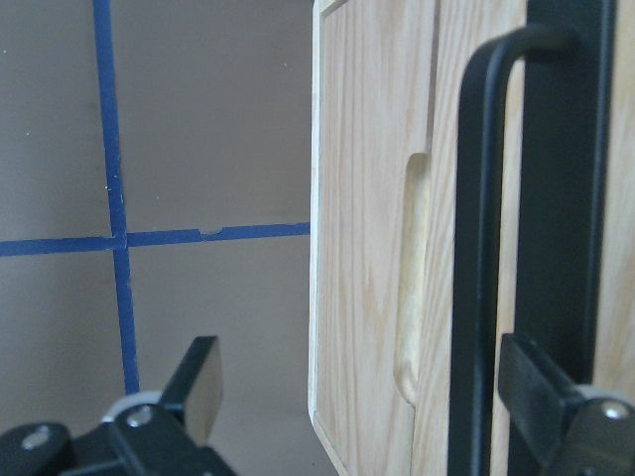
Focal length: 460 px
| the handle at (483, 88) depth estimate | 128 millimeters. |
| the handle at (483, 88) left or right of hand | Right. |
